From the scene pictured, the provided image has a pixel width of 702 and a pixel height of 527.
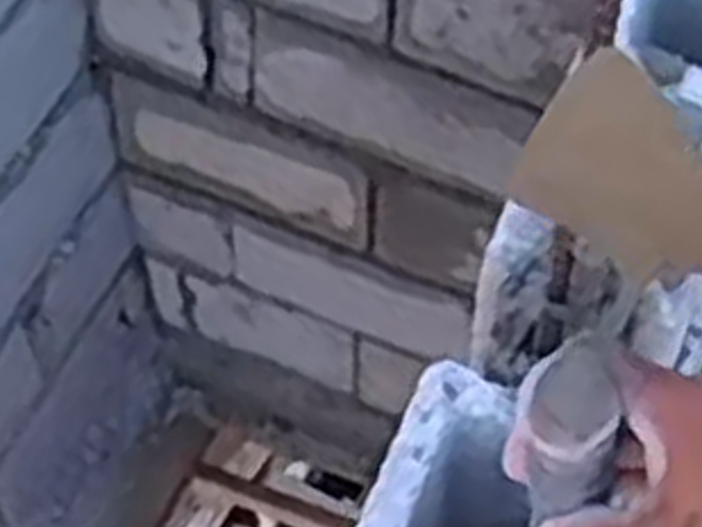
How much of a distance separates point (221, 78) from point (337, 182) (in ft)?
0.707

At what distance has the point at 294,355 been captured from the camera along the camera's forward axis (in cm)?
265.3

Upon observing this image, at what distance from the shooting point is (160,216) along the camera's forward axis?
248.0 cm

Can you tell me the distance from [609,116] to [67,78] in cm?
180.2

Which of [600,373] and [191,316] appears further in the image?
[191,316]

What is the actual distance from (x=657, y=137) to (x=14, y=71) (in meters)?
1.688

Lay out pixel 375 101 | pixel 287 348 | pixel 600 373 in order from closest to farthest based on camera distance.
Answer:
pixel 600 373
pixel 375 101
pixel 287 348

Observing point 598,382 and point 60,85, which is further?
point 60,85

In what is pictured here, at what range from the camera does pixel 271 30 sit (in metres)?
2.041

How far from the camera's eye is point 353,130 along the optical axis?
212.7 centimetres

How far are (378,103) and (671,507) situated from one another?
1542mm

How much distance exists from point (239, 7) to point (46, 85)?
30.0cm

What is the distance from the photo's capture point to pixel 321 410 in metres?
2.715

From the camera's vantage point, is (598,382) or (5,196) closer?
(598,382)

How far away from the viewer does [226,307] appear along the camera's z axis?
261.6 centimetres

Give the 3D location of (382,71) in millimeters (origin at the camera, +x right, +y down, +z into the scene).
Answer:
(40, -238, 2005)

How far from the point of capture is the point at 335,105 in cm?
210.2

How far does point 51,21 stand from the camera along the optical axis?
210.0 centimetres

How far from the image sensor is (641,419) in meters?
0.552

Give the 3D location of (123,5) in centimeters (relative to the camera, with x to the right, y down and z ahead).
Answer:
(-29.4, -33.6, 213.7)

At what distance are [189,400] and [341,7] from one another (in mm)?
1030

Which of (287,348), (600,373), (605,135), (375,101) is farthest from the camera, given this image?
(287,348)

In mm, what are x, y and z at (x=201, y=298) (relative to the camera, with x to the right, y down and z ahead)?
(-240, 57, 2631)
